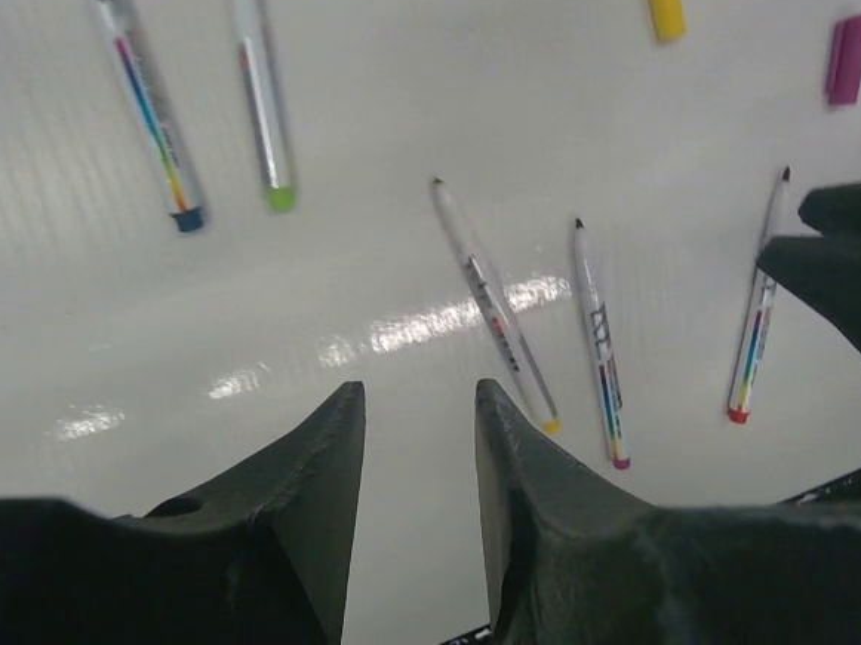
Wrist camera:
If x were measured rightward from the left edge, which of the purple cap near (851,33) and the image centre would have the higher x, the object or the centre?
the object
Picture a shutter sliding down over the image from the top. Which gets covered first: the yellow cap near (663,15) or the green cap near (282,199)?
the yellow cap
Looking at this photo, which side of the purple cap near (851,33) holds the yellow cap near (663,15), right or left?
left
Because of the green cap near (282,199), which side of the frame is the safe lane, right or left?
right
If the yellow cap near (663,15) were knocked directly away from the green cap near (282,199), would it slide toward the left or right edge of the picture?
right
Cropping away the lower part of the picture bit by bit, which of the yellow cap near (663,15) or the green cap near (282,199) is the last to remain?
the yellow cap
